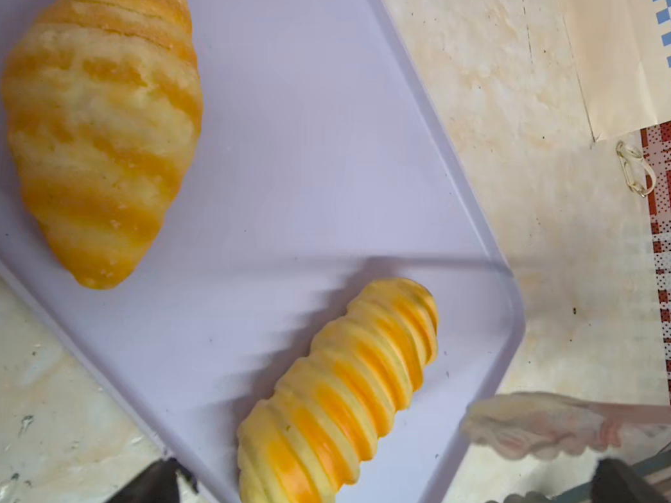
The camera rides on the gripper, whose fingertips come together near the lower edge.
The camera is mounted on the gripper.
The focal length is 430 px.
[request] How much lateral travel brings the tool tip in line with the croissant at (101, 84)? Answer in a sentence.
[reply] Laterally, the croissant at (101, 84) lies away from the gripper tips by 10.1 centimeters left.
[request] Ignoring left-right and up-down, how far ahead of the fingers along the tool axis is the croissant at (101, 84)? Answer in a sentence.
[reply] The axial distance from the jaws to the croissant at (101, 84) is 10.3 centimeters.
